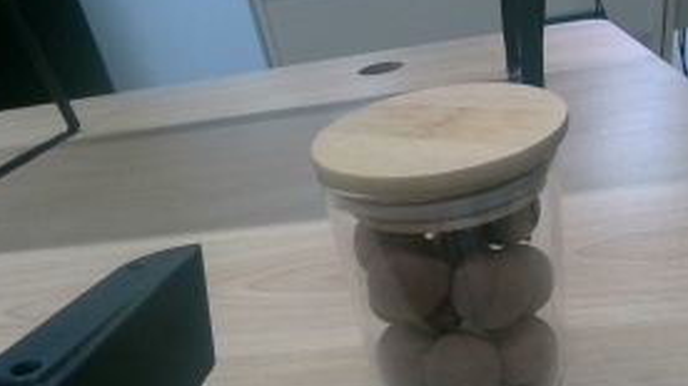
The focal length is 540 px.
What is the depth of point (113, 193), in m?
0.374
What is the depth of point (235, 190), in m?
0.346
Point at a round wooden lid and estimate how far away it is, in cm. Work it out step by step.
Position in the image: (439, 143)
Opposite edges: (315, 161), (565, 125)
Apparent size = √((565 - 315)² + (161 - 125)²) = 253 px
Physical size ≈ 6.3 cm
Distance = focal length × physical size / apparent size = 540 × 6.3 / 253 = 13.4 cm
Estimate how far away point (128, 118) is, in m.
0.562
